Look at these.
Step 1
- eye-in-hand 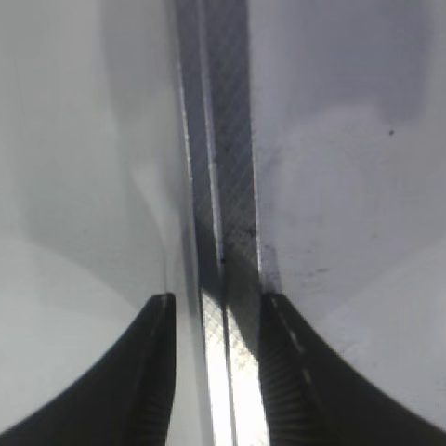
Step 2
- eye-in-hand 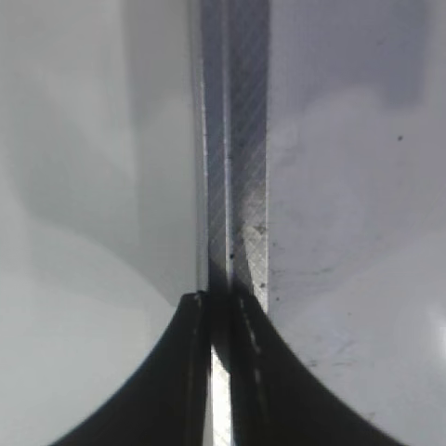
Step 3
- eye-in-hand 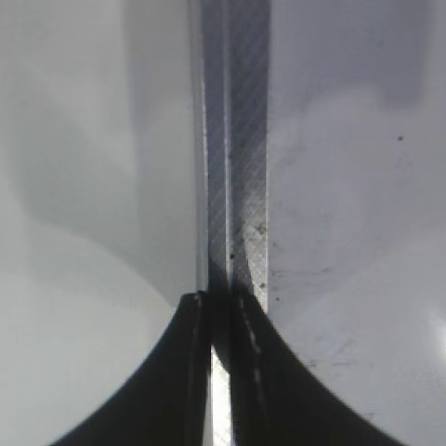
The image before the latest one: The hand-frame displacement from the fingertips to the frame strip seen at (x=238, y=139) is 0.4 cm to the right, 5.0 cm up and 1.6 cm forward.
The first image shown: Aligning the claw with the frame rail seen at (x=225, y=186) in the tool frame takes 0.1 cm to the right and 3.8 cm up.
